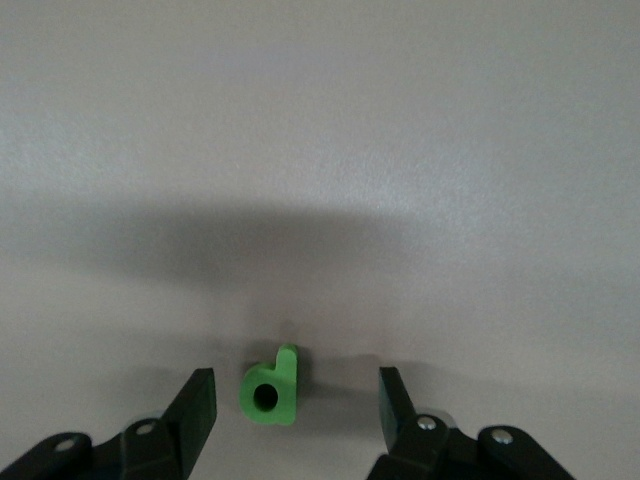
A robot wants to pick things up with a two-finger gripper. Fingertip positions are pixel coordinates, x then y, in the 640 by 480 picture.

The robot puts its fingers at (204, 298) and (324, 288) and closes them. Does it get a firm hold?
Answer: No

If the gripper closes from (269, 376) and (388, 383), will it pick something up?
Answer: No

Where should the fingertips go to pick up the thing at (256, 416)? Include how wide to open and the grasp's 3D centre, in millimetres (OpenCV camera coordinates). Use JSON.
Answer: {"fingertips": [[215, 379], [322, 382]], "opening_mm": 46, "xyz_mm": [-23, 60, 165]}

